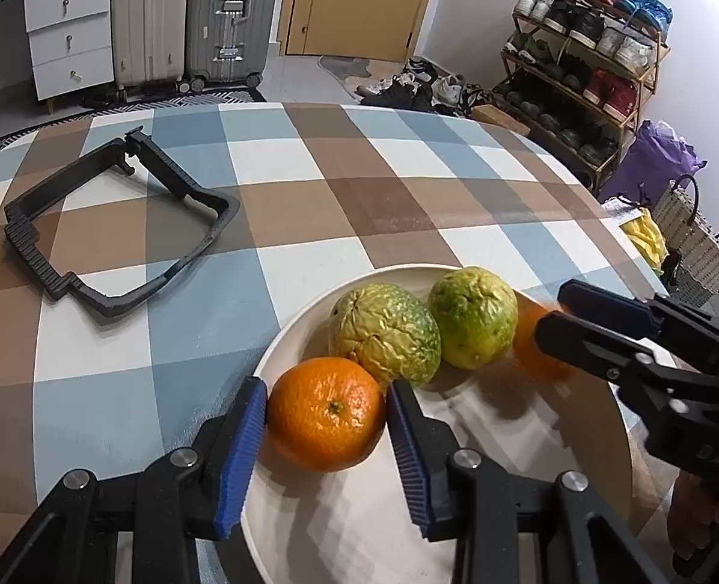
> I'm checking: pixel (x=237, y=8) further than 2 m from the camera? True or false?
False
> Is pixel (x=374, y=45) less than 1 m from the camera? True or false?
False
> I'm trying to tell which is farther from the camera, pixel (x=424, y=476) or pixel (x=123, y=190).
Pixel (x=123, y=190)
> If you measured from the camera, how much farther would pixel (x=552, y=405) be than pixel (x=360, y=313)?
0.041 m
> How much distance separates the camera from pixel (x=52, y=384)?
0.124 m
